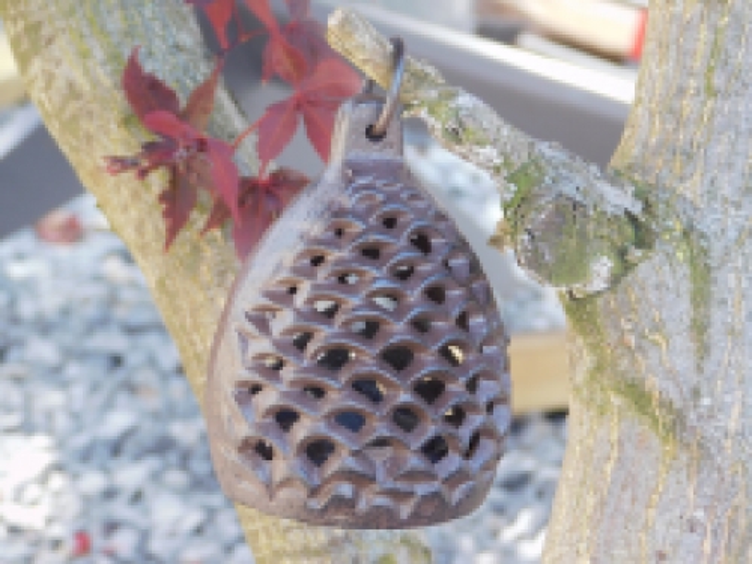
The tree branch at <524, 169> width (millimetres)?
32 millimetres

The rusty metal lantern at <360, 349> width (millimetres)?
81 millimetres

